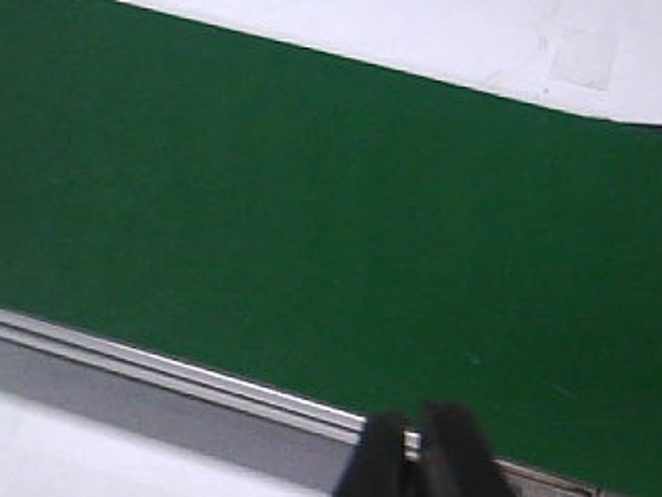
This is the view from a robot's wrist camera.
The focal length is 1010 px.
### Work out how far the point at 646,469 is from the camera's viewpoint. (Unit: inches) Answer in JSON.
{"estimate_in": 12.0}

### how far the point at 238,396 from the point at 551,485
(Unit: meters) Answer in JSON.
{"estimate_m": 0.103}

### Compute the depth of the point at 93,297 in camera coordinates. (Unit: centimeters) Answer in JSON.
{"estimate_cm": 34.9}

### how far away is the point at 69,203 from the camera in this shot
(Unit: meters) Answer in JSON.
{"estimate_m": 0.373}

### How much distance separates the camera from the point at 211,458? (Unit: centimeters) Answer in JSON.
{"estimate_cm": 38.8}

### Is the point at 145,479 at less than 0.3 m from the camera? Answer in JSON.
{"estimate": false}

